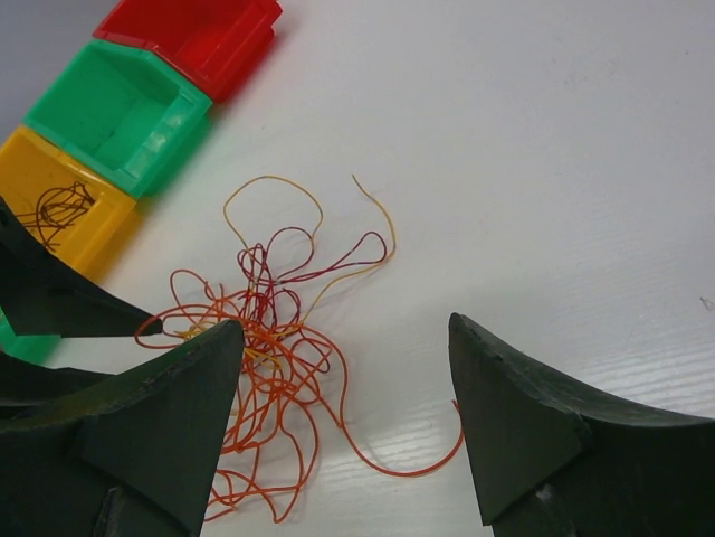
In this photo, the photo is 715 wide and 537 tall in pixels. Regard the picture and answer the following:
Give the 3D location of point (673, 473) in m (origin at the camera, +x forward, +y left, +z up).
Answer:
(0.047, -0.034, -0.022)

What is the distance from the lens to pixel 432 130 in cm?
33.3

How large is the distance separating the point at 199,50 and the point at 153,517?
556mm

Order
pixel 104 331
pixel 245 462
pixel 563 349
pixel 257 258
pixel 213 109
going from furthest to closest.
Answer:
pixel 213 109, pixel 257 258, pixel 245 462, pixel 104 331, pixel 563 349

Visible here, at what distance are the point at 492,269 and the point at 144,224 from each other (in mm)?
339

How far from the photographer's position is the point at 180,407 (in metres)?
0.098

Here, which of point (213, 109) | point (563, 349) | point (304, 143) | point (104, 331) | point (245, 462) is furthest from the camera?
point (213, 109)

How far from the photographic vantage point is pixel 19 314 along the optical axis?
0.766 feet

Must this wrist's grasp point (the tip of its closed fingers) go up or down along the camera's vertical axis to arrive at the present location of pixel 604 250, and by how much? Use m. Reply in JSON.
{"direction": "up", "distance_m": 0.031}

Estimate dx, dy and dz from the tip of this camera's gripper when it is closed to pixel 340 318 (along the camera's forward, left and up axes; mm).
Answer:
(150, 8, -12)

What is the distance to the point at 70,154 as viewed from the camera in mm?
391

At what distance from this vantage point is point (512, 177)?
28.9 centimetres

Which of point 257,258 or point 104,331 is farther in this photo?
point 257,258

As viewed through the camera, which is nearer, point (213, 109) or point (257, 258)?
point (257, 258)

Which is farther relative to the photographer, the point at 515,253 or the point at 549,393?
the point at 515,253

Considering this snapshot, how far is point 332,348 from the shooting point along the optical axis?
292 millimetres

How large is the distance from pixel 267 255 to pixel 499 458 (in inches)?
10.94

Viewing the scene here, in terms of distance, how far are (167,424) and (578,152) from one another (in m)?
0.279

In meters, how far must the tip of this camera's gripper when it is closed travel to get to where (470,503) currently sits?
0.138

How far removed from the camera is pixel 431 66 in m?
0.360

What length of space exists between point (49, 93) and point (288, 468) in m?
0.466

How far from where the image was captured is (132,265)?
1.362ft

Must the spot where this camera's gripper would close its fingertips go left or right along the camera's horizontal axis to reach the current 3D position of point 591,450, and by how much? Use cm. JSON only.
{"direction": "right", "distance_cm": 3.6}

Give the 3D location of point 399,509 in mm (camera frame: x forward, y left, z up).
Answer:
(236, -21, -128)

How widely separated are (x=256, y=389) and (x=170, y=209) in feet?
0.722

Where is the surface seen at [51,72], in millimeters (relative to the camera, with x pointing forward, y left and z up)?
(596, 421, 273)

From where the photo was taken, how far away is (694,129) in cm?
25.3
